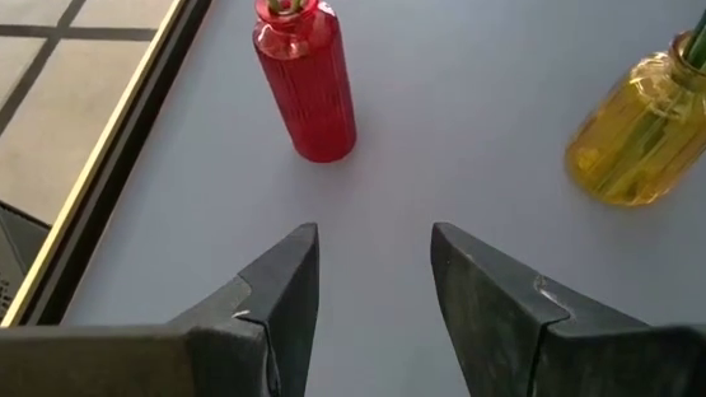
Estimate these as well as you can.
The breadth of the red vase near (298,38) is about 0.048m.
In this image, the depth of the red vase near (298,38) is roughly 0.227m.
